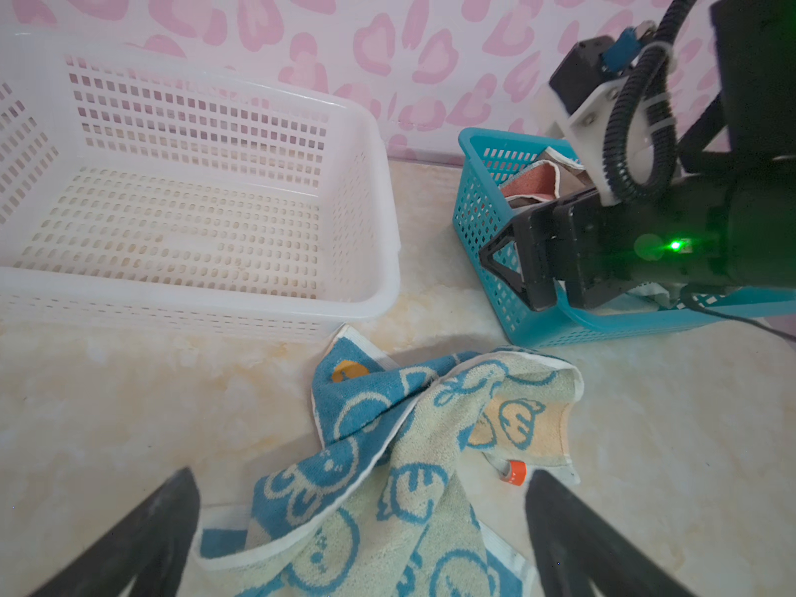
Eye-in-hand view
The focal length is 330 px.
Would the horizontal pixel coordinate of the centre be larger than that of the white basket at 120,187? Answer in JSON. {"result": "yes"}
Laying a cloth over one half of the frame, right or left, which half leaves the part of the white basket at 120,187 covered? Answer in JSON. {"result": "left"}
